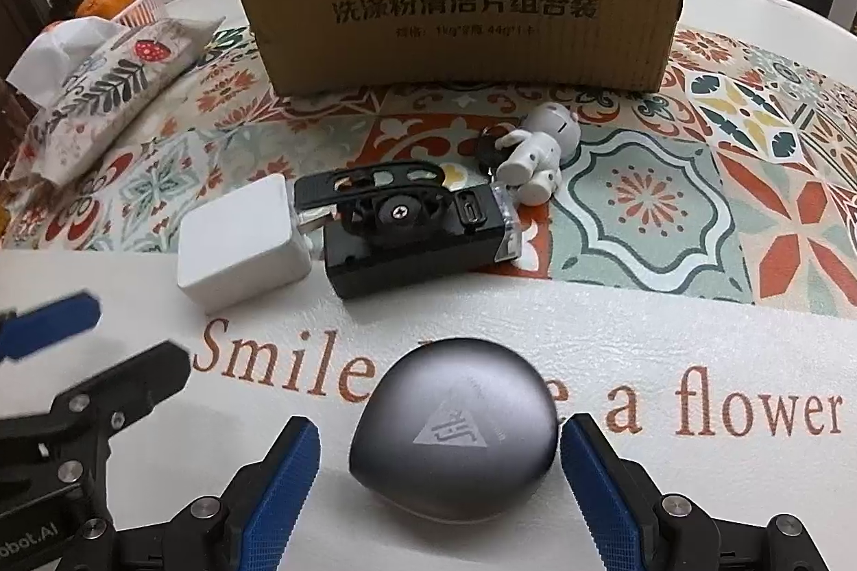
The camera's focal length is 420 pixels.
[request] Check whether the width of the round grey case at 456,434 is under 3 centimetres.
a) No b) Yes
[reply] a
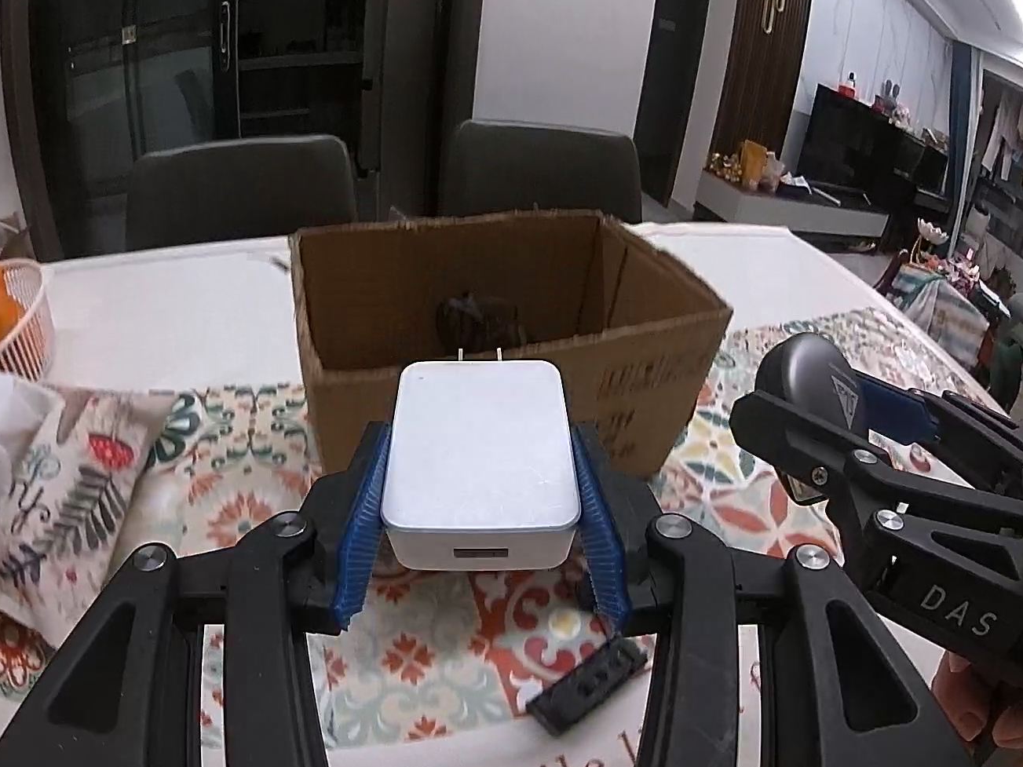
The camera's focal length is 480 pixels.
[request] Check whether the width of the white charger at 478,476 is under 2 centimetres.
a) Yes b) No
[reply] b
